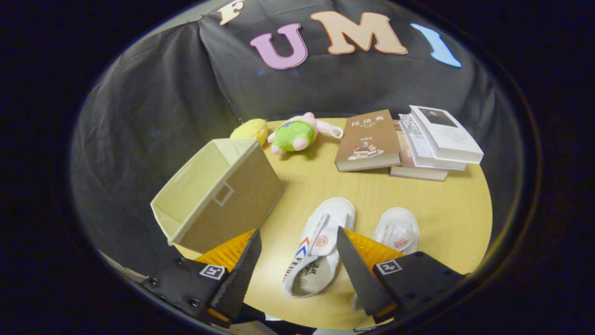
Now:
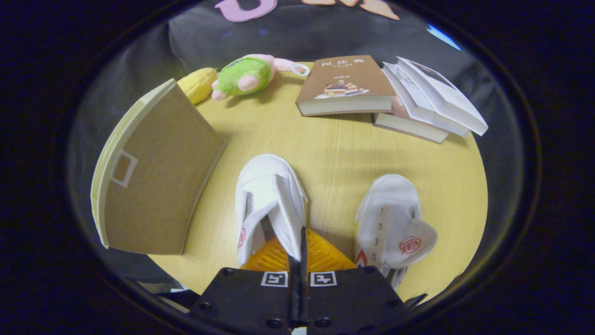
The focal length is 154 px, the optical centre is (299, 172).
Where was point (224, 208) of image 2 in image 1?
[281, 233]
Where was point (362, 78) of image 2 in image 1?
[380, 139]
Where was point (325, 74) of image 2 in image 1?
[355, 135]
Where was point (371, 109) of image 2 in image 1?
[387, 164]
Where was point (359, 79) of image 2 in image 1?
[378, 140]
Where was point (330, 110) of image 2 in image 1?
[358, 167]
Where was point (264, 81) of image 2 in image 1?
[310, 141]
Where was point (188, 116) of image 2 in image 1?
[265, 166]
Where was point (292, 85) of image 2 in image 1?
[330, 144]
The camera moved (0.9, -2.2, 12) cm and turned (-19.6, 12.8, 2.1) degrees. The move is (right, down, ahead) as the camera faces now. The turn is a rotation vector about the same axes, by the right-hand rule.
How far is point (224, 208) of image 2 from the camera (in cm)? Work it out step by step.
In image 1: (281, 233)
Lens distortion: too large to triangulate
Depth ≈ 22.4 cm
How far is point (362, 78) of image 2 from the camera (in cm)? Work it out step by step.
In image 1: (380, 139)
Lens distortion: too large to triangulate
Depth ≈ 22.6 cm
